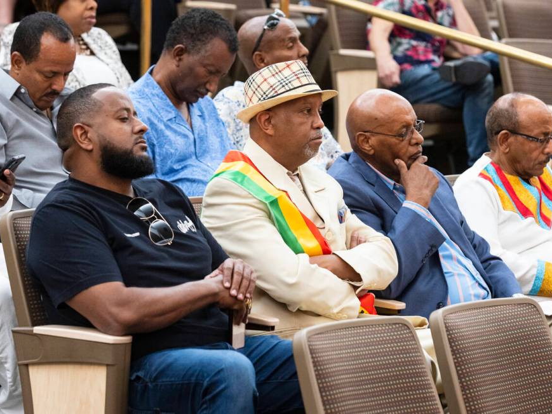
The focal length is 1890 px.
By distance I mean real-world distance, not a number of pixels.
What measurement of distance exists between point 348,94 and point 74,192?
599cm

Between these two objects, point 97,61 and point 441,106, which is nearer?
point 97,61

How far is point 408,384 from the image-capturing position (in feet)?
13.2

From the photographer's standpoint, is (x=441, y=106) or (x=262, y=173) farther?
(x=441, y=106)

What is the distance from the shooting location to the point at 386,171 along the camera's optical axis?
6.45 metres

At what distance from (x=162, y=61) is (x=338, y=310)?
2.32 m

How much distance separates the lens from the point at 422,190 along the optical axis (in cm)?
608

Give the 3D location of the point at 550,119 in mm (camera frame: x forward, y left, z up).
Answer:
(7271, -1058, 337)

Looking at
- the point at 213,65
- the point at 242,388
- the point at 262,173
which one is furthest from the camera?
the point at 213,65

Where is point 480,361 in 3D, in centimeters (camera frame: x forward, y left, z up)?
(426, -46, -35)

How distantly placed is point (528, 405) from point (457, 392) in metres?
0.26

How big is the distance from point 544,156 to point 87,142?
268cm

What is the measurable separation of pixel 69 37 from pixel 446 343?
254 cm

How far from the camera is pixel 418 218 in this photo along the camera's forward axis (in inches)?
233

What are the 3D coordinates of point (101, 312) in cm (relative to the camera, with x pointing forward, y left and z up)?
(440, 41, -25)

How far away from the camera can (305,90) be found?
5695 millimetres

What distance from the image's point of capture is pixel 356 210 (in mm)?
6167

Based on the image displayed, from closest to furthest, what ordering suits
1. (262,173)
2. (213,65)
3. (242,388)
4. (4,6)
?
(242,388) → (262,173) → (213,65) → (4,6)

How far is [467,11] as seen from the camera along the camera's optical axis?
11506 mm

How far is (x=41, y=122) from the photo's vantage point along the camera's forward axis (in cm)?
624

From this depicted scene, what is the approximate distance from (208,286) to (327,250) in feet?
3.06

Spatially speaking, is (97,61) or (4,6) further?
(4,6)

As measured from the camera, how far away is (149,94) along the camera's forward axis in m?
7.15
